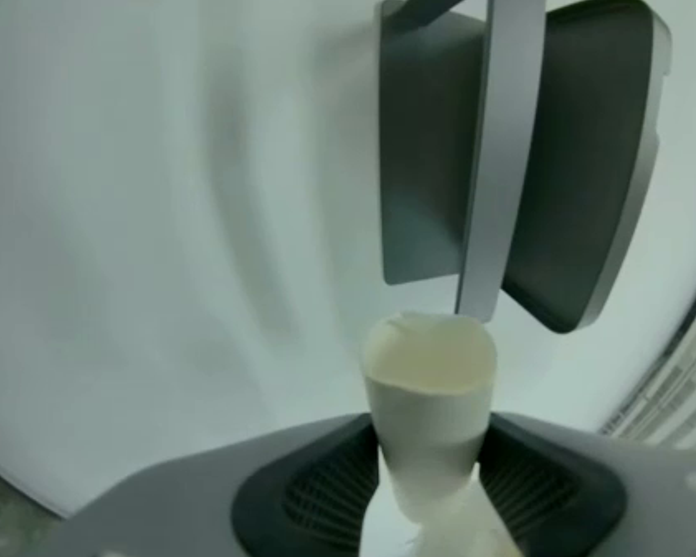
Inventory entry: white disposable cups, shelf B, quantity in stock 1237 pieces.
1. How far away from the viewer does the spot @ <551, 166> sit, in centimeters? Round it.
9 centimeters
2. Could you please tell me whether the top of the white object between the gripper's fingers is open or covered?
Open
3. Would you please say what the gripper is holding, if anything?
The gripper is holding a white, cup-like object between its two fingers.
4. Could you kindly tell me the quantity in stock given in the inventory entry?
The quantity in stock is 1237 pieces.
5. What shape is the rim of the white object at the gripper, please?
Rounded, roughly oval
